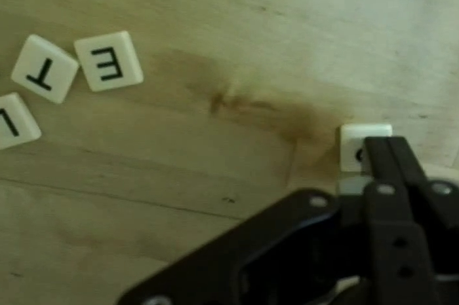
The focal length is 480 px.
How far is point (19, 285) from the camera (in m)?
0.21
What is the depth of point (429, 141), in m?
0.18
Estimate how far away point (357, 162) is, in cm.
18.0
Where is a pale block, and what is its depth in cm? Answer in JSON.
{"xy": [106, 54], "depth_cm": 16.7}
